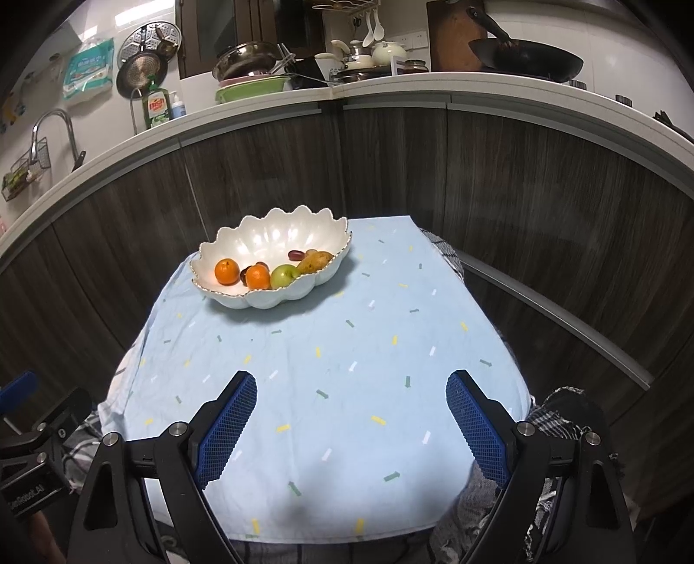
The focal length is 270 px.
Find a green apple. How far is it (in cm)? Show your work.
Pixel: (283, 275)
Edge pixels: (270, 282), (297, 268)
Apparent span = sqrt((297 - 270)^2 + (282 - 268)^2) = 30 px
True span: about 4.5 cm
Depth = focal length * true span / apparent span = 270 * 4.5 / 30 = 40.5 cm
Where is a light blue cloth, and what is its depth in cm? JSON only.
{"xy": [374, 459], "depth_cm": 21.1}
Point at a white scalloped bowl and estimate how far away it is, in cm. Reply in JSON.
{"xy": [266, 239], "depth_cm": 51.7}
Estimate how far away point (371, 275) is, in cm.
43.2
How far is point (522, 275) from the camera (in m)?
0.439
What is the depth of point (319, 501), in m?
0.182
